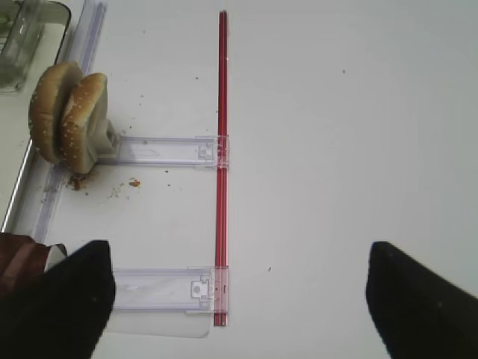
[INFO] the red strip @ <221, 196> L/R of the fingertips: left
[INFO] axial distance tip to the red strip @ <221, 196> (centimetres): 23.0
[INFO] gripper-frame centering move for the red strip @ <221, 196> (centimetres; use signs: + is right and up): -1.8, -8.6
